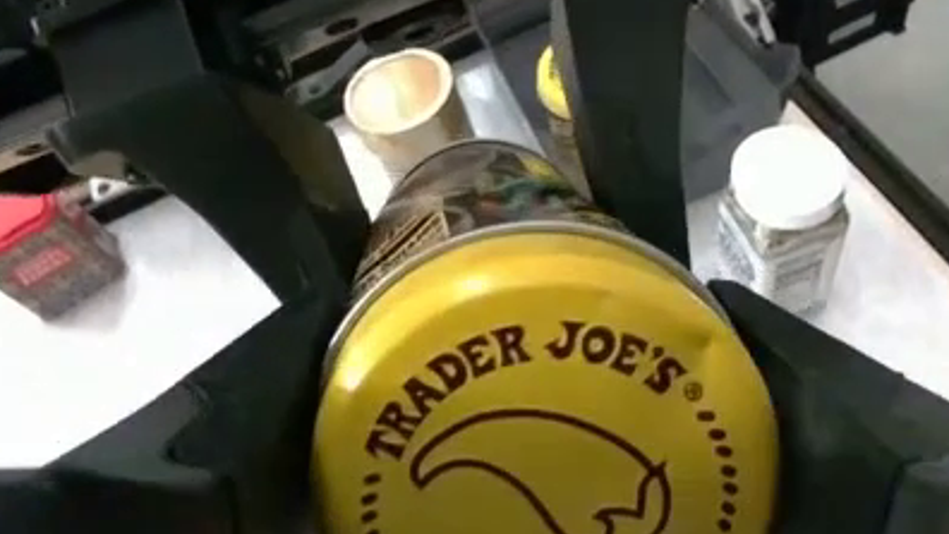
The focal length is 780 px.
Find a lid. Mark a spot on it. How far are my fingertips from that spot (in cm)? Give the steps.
Where the fingertips would meet: pixel (520, 327), depth ≈ 11.0 cm
Lid: pixel (547, 451), depth ≈ 7.4 cm
Ahead = object depth − fingertip depth = 7.4 − 11.0 = -3.6 cm
Right of the fingertips ≈ -0.1 cm
Down from the fingertips ≈ 0.6 cm
Distance = √(ahead² + right² + down²) = √((-3.6)² + (-0.1)² + 0.6²) = 3.7 cm
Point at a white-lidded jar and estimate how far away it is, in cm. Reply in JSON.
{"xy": [782, 204], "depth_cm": 31.1}
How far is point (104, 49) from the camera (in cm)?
11.6
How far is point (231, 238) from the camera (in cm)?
11.9
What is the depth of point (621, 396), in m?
0.073
